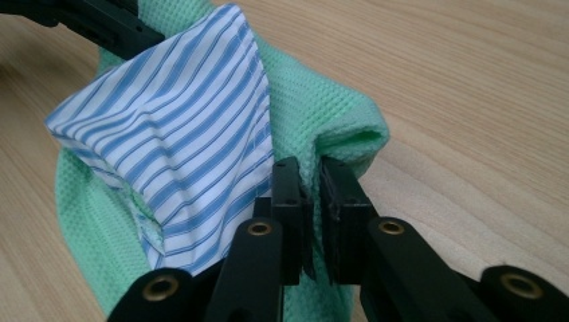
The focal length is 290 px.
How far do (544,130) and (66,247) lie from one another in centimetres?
23.1

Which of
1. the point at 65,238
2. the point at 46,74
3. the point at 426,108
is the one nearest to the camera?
the point at 65,238

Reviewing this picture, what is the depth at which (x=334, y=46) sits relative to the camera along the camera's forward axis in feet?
0.588

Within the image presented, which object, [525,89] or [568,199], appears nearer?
[568,199]

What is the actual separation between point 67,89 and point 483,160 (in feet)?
0.801

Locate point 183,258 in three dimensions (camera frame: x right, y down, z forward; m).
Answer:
(-0.034, 0.033, 0.099)

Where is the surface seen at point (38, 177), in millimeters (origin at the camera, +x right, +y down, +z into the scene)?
(-135, 9, 159)

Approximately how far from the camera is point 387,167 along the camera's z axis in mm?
139

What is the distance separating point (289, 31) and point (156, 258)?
0.154 metres

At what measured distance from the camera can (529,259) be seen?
0.116 m

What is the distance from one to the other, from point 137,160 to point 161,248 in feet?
0.109

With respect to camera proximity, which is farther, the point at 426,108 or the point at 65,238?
the point at 426,108

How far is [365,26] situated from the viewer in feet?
0.604

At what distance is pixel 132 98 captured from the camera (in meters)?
0.118

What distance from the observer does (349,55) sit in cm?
17.4

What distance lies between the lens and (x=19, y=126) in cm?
17.8

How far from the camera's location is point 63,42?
211 mm

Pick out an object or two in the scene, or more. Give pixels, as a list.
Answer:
- striped cloth (175, 128)
